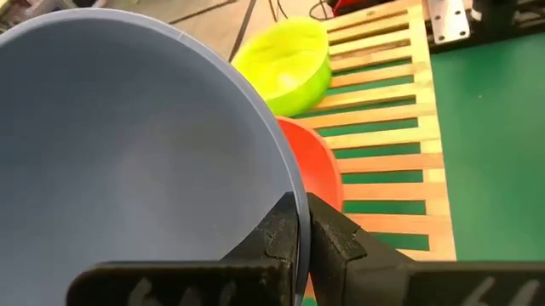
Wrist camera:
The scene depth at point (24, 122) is 0.120 m.
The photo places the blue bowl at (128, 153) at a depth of 0.137 m.
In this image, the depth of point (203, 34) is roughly 2.709 m.
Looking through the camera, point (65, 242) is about 0.136 m away.
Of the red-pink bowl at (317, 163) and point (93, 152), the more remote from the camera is the red-pink bowl at (317, 163).
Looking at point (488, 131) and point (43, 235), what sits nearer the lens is point (43, 235).
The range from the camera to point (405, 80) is 0.275 m.
